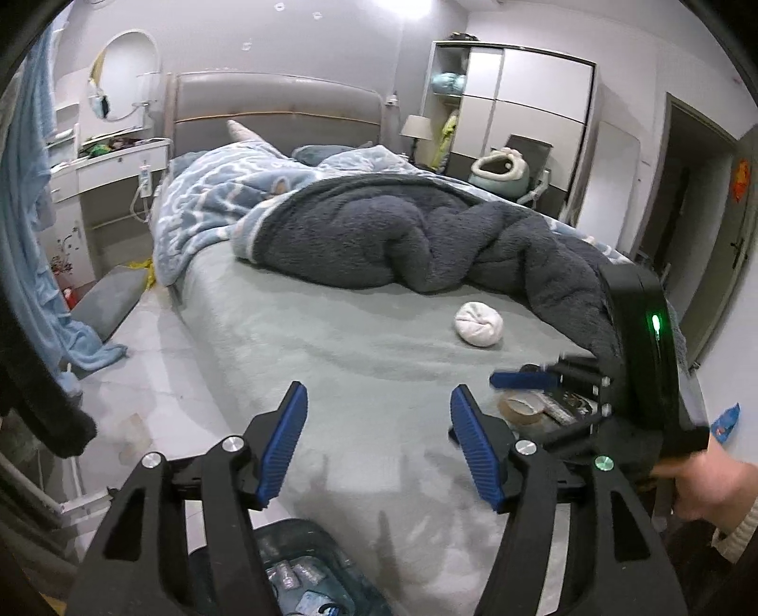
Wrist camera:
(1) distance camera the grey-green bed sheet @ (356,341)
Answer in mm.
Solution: approx. 364 mm
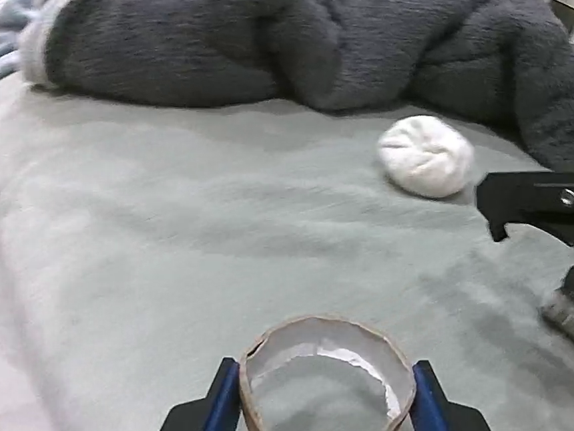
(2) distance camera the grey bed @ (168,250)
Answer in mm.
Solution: approx. 217 mm
